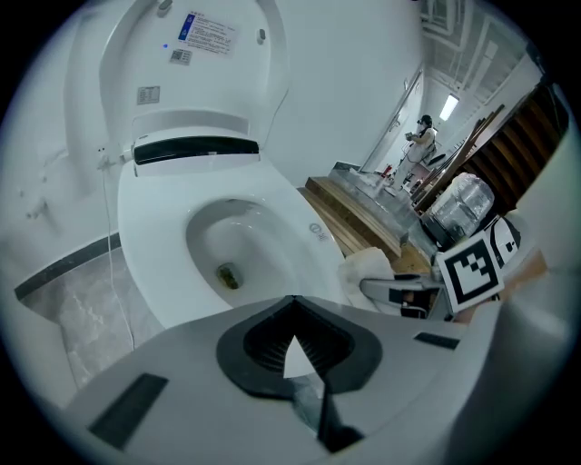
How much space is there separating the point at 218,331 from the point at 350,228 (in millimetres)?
1128

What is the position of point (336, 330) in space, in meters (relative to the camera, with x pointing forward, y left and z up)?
(0.062, -0.024, -0.052)

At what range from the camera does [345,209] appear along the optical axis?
1.07 m

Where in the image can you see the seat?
(150, 246)

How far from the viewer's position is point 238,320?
2.78 inches

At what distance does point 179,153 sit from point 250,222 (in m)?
0.28

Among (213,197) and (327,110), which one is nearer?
(213,197)

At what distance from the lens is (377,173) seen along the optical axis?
3102mm

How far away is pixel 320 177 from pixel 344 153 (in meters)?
0.41

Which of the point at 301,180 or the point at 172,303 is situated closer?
the point at 172,303

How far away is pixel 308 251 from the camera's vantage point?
0.922 feet

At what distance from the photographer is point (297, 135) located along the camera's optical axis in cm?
76.0

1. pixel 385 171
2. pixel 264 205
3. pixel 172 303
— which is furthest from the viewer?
pixel 385 171

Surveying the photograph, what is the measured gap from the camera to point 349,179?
1377mm

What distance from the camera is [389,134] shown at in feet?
5.55

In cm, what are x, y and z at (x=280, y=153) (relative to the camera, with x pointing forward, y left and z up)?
(78.6, 6.7, 49.9)

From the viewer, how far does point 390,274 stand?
0.18 m

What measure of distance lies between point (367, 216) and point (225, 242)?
1120mm
